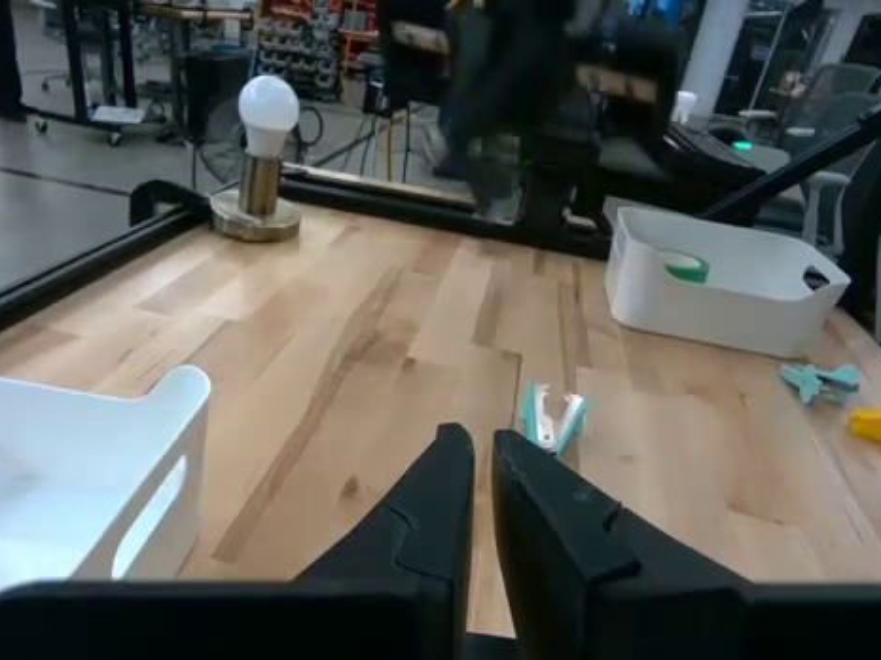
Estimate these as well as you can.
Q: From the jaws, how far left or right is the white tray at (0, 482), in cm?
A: 23.3 to the left
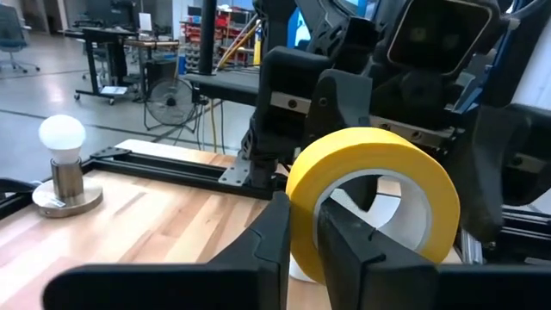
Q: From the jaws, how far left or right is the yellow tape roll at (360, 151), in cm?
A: 1.8 to the right
